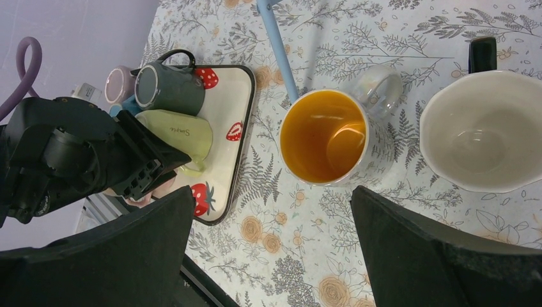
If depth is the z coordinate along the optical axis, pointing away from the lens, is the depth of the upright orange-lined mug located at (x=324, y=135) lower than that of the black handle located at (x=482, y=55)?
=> no
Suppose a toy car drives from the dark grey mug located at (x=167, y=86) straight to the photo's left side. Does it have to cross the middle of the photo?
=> no
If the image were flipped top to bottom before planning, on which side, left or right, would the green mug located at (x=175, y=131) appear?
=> left
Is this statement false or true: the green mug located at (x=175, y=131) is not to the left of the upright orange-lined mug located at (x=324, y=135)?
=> false
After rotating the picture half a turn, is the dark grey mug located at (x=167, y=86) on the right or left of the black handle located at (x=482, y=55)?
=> right
